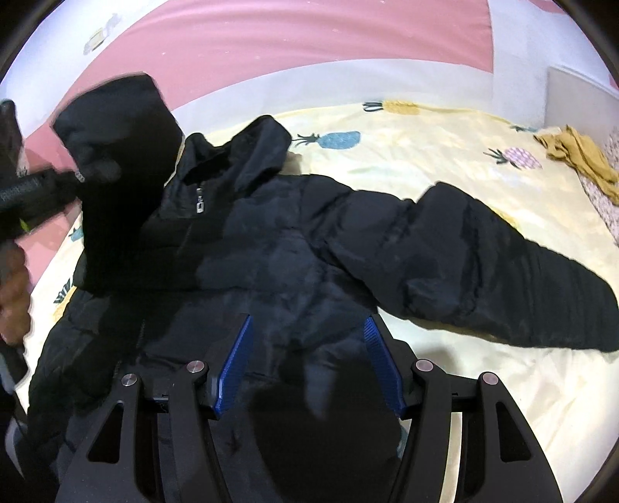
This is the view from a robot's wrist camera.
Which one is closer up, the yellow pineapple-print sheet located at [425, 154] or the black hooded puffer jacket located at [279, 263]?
the black hooded puffer jacket

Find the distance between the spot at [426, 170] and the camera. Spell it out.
three hundred sixty-four millimetres

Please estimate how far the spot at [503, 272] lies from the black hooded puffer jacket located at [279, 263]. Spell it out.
two hundred fourteen millimetres

